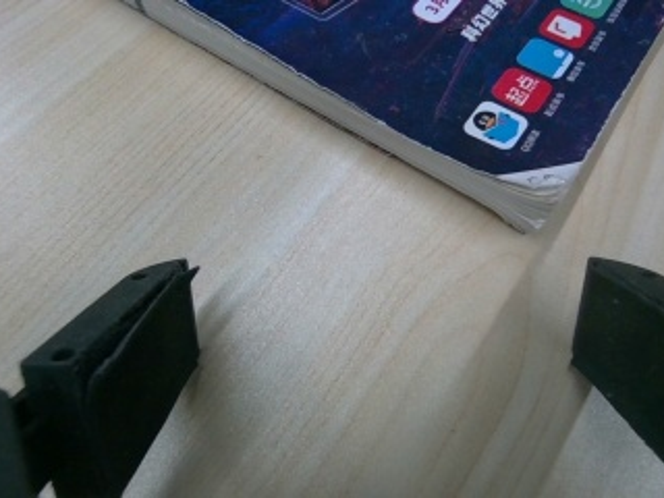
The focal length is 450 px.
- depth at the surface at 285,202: 0.12 meters.
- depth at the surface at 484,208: 0.11 meters.
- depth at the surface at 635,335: 0.07 meters.
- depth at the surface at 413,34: 0.13 meters.
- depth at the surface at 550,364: 0.10 meters.
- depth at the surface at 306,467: 0.09 meters.
